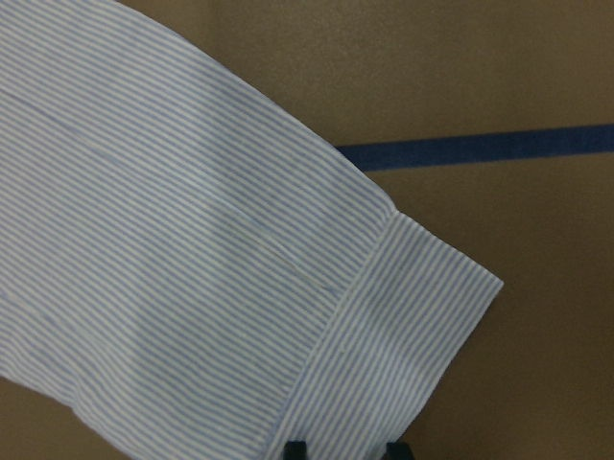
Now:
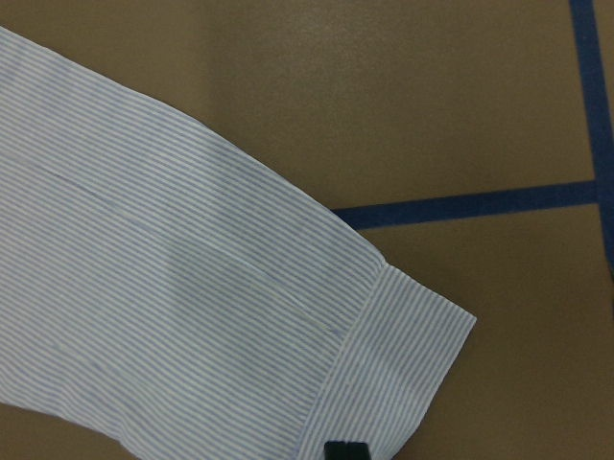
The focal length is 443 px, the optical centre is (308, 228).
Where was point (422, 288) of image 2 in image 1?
[438, 242]
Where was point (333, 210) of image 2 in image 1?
[336, 146]
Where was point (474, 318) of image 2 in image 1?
[500, 282]
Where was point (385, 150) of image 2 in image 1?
[401, 76]
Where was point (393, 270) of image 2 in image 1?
[404, 219]
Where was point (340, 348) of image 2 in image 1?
[335, 309]
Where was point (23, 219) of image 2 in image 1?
out of view
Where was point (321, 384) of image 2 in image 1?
[311, 351]
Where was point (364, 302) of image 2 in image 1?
[366, 256]
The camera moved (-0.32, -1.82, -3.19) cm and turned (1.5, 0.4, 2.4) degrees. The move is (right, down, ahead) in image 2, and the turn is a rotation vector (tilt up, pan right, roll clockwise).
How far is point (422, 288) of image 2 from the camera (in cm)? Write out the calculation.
Match in image 1: (438, 242)
Lens distortion: small
With the camera's turn undone = (438, 242) rotated by (-1.5, -0.4, -2.4) degrees = (435, 248)
Parallax in y = 248 - 288 = -40 px
Pixels from centre = 248 - 228 = 20 px
Depth = (focal length * move down - pixels from centre * move ahead) / parallax = (443 * (-1.82) - 20 * (-3.19)) / (-40) = (-806.26 - (-63.8)) / (-40) = -742.46 / (-40) = 18.6 cm
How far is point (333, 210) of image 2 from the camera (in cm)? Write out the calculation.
Match in image 1: (336, 146)
Lens distortion: small
With the camera's turn undone = (336, 146) rotated by (-1.5, -0.4, -2.4) degrees = (330, 157)
Parallax in y = 157 - 210 = -53 px
Pixels from centre = 157 - 228 = -71 px
Depth = (focal length * move down - pixels from centre * move ahead) / parallax = (443 * (-1.82) - (-71) * (-3.19)) / (-53) = (-806.26 - 226.49) / (-53) = -1032.75 / (-53) = 19.5 cm
